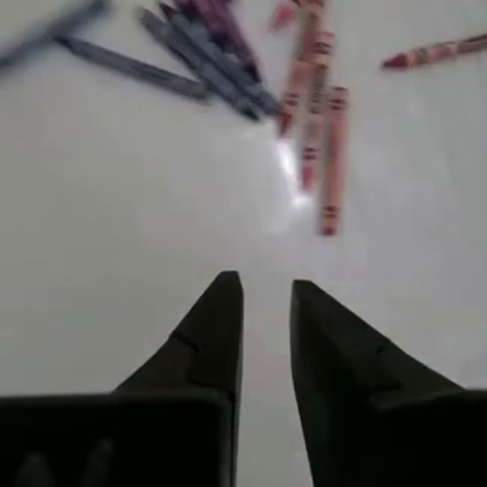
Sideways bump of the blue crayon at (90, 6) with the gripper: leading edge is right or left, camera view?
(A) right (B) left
B
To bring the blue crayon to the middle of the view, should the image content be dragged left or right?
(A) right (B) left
A
